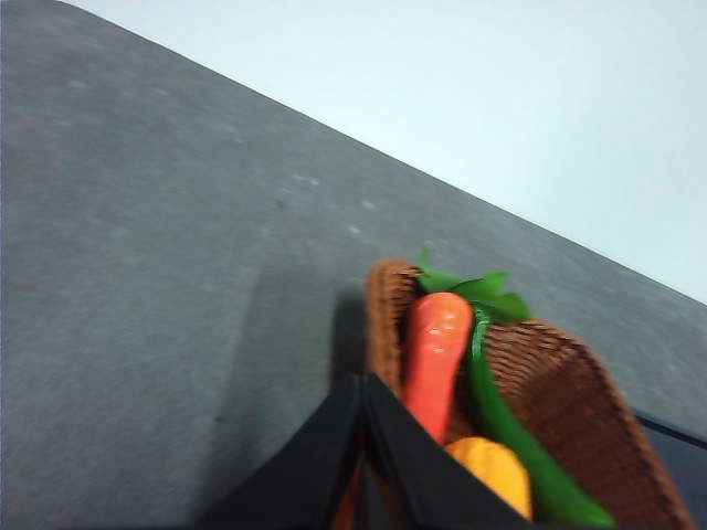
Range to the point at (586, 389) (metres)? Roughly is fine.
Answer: Approx. 0.37 metres
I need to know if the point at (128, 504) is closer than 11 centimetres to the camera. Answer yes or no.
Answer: No
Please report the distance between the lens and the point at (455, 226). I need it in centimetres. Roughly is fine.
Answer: Approx. 67 centimetres
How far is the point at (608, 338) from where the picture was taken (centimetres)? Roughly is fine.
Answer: Approx. 61 centimetres
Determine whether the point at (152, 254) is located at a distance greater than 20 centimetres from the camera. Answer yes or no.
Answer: Yes
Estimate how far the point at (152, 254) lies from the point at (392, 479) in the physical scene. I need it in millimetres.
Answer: Approx. 307 millimetres
